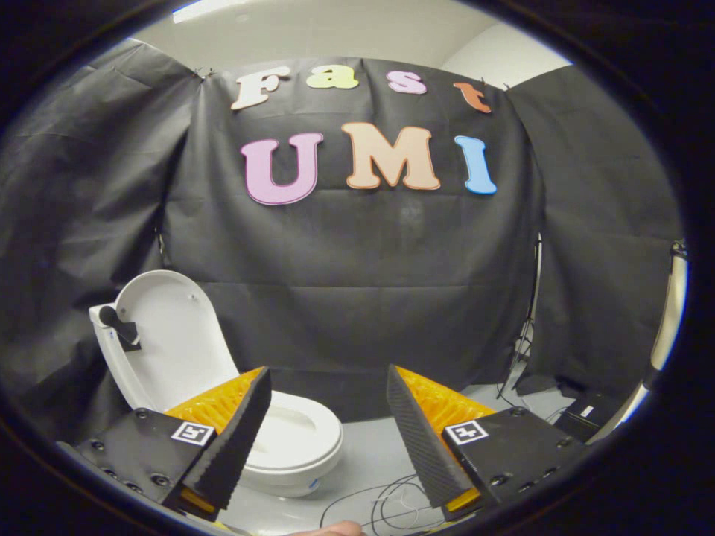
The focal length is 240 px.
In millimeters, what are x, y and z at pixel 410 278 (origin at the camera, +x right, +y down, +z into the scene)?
(181, 41, 825)

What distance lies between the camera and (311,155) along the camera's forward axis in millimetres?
764

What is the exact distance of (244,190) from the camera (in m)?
0.79

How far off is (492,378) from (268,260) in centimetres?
122.0

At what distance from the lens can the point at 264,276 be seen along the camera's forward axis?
80.2 centimetres

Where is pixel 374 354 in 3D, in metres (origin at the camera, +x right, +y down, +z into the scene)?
(0.066, 0.361, 0.837)

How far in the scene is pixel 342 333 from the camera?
82.3cm

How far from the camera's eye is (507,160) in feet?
2.75

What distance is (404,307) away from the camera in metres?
0.83

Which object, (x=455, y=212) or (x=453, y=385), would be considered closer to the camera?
(x=455, y=212)

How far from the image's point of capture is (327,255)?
2.637 ft

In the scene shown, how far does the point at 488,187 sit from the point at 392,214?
0.45 m

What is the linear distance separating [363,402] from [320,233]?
776 millimetres

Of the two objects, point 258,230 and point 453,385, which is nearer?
point 258,230

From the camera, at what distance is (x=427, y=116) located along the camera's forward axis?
0.79m

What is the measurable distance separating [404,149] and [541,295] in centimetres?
98.8
